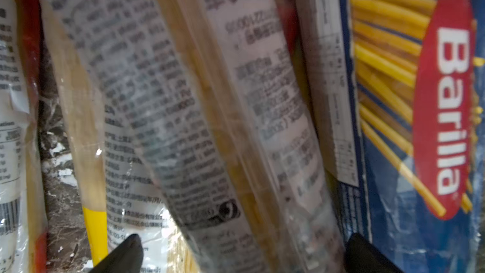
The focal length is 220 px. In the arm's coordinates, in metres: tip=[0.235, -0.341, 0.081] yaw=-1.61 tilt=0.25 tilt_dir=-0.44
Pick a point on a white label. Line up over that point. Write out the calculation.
White label: at (206, 136)
Where the gripper would land: (242, 244)
Offset right in the image ≈ -0.012 m
Offset up in the image ≈ 0.053 m
Image right, in the arm's axes = (cos(yaw), sin(yaw)) = (cos(-1.61), sin(-1.61)) = (-0.039, -0.999)
Image up, in the arm's axes = (-sin(yaw), cos(yaw)) = (0.999, -0.039)
Move = offset right * image right + offset up * image up = -0.012 * (-0.039, -0.999) + 0.053 * (0.999, -0.039) = (0.053, 0.010) m
New position = tip + move = (0.235, -0.341) + (0.053, 0.010) = (0.288, -0.331) m
Length of the move = sqrt(0.053^2 + 0.010^2) = 0.054 m
Lined up to begin with (within 0.02 m)? 0.054 >= 0.02, so no
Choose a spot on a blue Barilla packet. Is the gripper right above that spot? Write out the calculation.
Blue Barilla packet: at (423, 103)
Where the gripper would land: (242, 244)
Offset right in the image ≈ 0.063 m
Offset up in the image ≈ 0.060 m
Image right, in the arm's axes = (cos(yaw), sin(yaw)) = (cos(-1.61), sin(-1.61)) = (-0.039, -0.999)
Image up, in the arm's axes = (-sin(yaw), cos(yaw)) = (0.999, -0.039)
Move = offset right * image right + offset up * image up = 0.063 * (-0.039, -0.999) + 0.060 * (0.999, -0.039) = (0.057, -0.065) m
New position = tip + move = (0.235, -0.341) + (0.057, -0.065) = (0.292, -0.406) m
Length of the move = sqrt(0.057^2 + (-0.065)^2) = 0.086 m
Lined up (within 0.02 m)? 0.086 >= 0.02, so no
